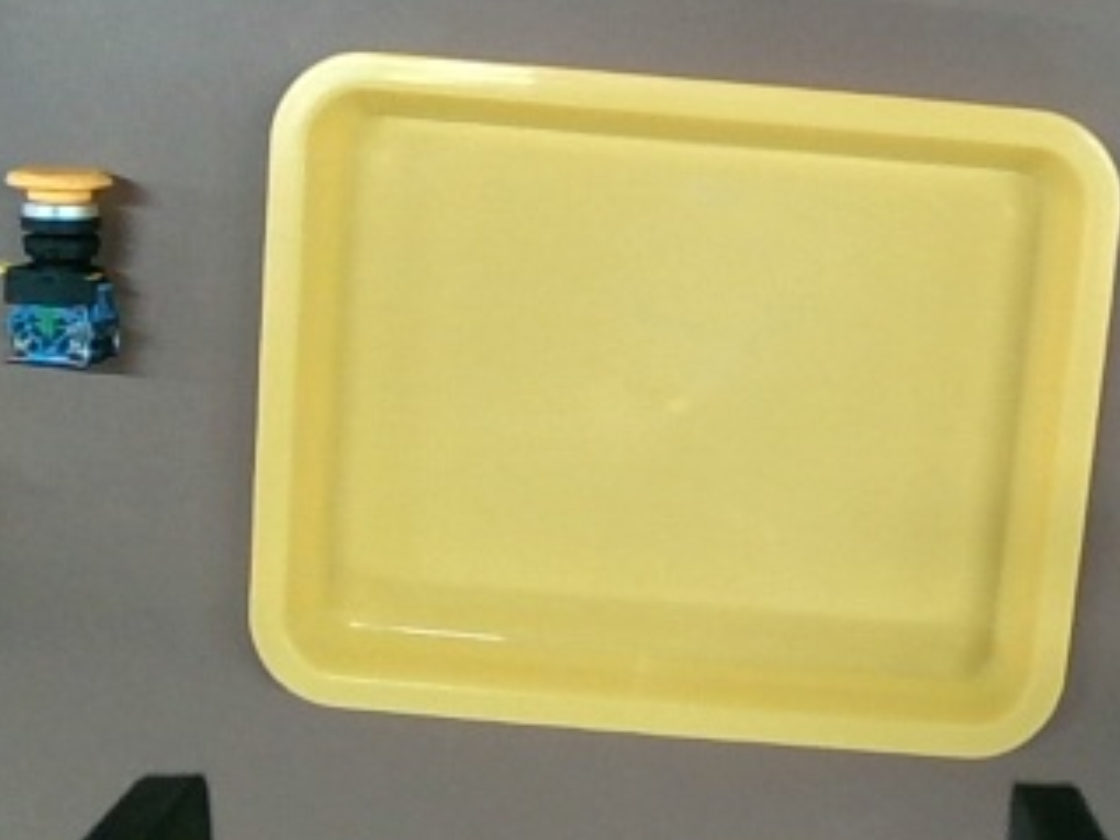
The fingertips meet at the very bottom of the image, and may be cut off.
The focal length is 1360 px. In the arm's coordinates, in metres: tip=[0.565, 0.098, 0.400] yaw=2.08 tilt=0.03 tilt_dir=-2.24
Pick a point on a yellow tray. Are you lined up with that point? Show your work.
Yellow tray: at (680, 397)
Going straight down, the gripper lands at: (692, 383)
Gap right in the picture ≈ -0.005 m
Gap up in the picture ≈ -0.005 m
Picture right, in the arm's axes = (cos(yaw), sin(yaw)) = (cos(2.08), sin(2.08)) = (-0.487, 0.873)
Picture up, in the arm's axes = (-sin(yaw), cos(yaw)) = (-0.873, -0.487)
Move = gap right · picture right + gap up · picture up = -0.005 · (-0.487, 0.873) + (-0.005) · (-0.873, -0.487) = (0.007, -0.002) m
Target = tip + move = (0.565, 0.098) + (0.007, -0.002) = (0.572, 0.096) m
Length of the move = √(0.007² + (-0.002)²) = 0.007 m
Lined up (within 0.02 m)? 0.007 < 0.02, so yes
